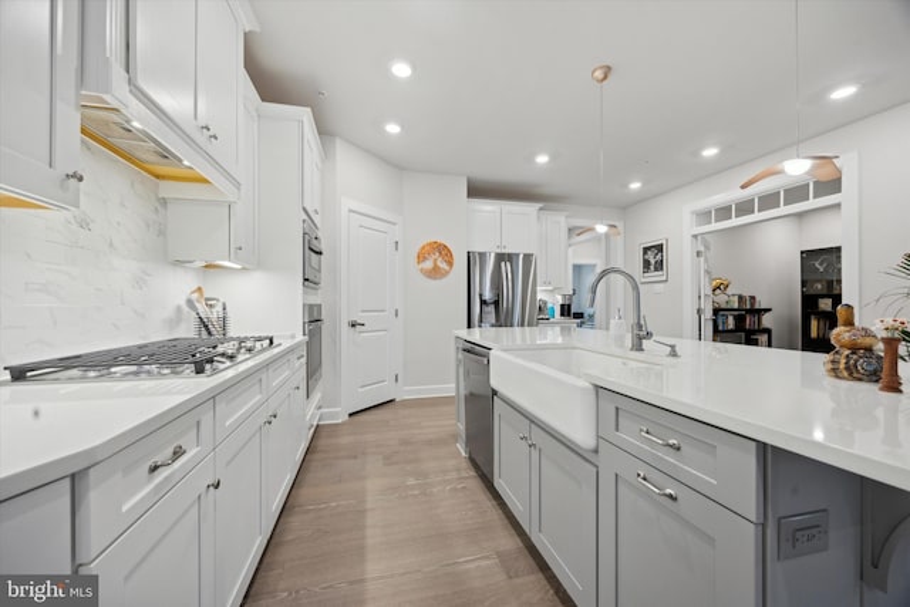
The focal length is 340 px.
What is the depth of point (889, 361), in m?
0.733
